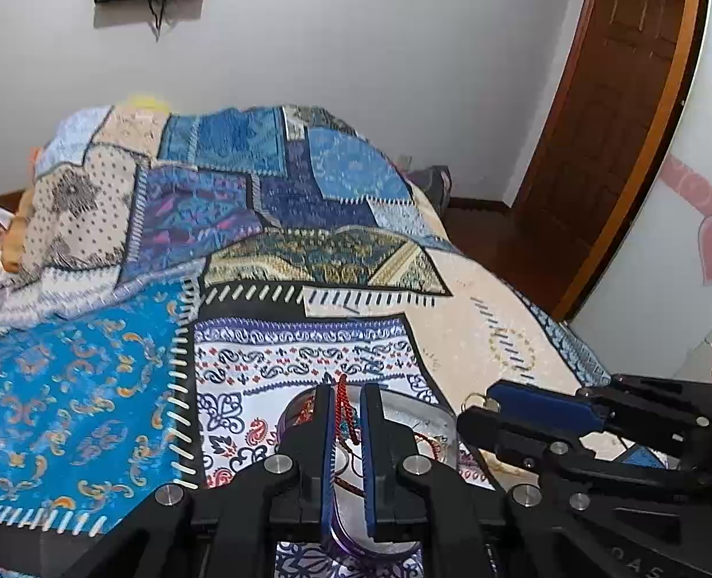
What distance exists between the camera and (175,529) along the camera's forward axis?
0.173ft

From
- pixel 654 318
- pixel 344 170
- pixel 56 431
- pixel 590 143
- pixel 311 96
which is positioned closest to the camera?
pixel 56 431

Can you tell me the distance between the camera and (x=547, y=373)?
29.8 centimetres

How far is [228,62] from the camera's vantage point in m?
1.104

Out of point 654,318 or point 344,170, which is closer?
point 344,170

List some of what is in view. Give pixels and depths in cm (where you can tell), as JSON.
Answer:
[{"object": "patchwork quilt", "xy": [71, 413], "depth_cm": 16.1}, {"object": "red beaded necklace", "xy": [342, 405]}, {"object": "wooden door", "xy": [621, 107], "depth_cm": 123.2}]

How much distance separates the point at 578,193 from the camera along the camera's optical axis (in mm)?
1571

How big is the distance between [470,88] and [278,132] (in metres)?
1.353

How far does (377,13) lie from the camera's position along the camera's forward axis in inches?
45.57

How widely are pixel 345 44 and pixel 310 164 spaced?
941 mm

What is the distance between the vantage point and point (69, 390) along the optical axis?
0.562ft

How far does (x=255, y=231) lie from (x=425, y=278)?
0.666 ft

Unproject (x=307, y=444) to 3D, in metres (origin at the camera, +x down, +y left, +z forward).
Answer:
(0.041, 0.013, 0.087)

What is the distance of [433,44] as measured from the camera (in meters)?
1.329

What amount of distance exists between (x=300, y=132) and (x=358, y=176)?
0.524ft

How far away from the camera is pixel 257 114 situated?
696 millimetres

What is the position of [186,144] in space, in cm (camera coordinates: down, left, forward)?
(-28.7, 32.8, 59.9)

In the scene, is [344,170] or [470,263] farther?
[344,170]
